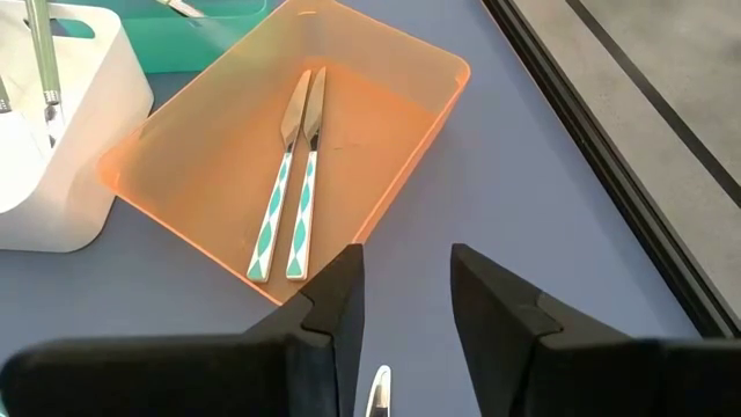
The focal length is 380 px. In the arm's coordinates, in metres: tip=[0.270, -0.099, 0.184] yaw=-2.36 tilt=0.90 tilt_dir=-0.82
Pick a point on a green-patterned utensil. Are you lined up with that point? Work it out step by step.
Green-patterned utensil: at (296, 271)
Spot straight below the gripper: (372, 366)
Error right in the image ≈ -0.058 m
Error up in the image ≈ 0.065 m
Image right, in the arm's axes = (cos(yaw), sin(yaw)) = (cos(-2.36), sin(-2.36)) = (-0.710, -0.704)
Image up, in the arm's axes = (-sin(yaw), cos(yaw)) = (0.704, -0.710)
Move = error right × image right + error up × image up = -0.058 × (-0.710, -0.704) + 0.065 × (0.704, -0.710) = (0.087, -0.005) m
Goal = tip + move = (0.270, -0.099) + (0.087, -0.005) = (0.357, -0.104) m
Length of the move = √(0.087² + (-0.005)²) = 0.087 m
Lined up (within 0.02 m)? 0.087 ≥ 0.02, so no
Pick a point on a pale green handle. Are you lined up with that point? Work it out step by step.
Pale green handle: at (258, 271)
Spot straight below the gripper: (372, 366)
Error right in the image ≈ -0.087 m
Error up in the image ≈ 0.064 m
Image right, in the arm's axes = (cos(yaw), sin(yaw)) = (cos(-2.36), sin(-2.36)) = (-0.710, -0.704)
Image up, in the arm's axes = (-sin(yaw), cos(yaw)) = (0.704, -0.710)
Move = error right × image right + error up × image up = -0.087 × (-0.710, -0.704) + 0.064 × (0.704, -0.710) = (0.107, 0.016) m
Goal = tip + move = (0.270, -0.099) + (0.107, 0.016) = (0.377, -0.083) m
Length of the move = √(0.107² + 0.016²) = 0.108 m
Lined up (within 0.02 m)? 0.108 ≥ 0.02, so no
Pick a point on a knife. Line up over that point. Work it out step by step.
Knife: at (42, 38)
Spot straight below the gripper: (372, 366)
Error right in the image ≈ -0.266 m
Error up in the image ≈ 0.226 m
Image right, in the arm's axes = (cos(yaw), sin(yaw)) = (cos(-2.36), sin(-2.36)) = (-0.710, -0.704)
Image up, in the arm's axes = (-sin(yaw), cos(yaw)) = (0.704, -0.710)
Move = error right × image right + error up × image up = -0.266 × (-0.710, -0.704) + 0.226 × (0.704, -0.710) = (0.348, 0.027) m
Goal = tip + move = (0.270, -0.099) + (0.348, 0.027) = (0.618, -0.072) m
Length of the move = √(0.348² + 0.027²) = 0.349 m
Lined up before the move (within 0.02 m)? 0.349 ≥ 0.02, so no
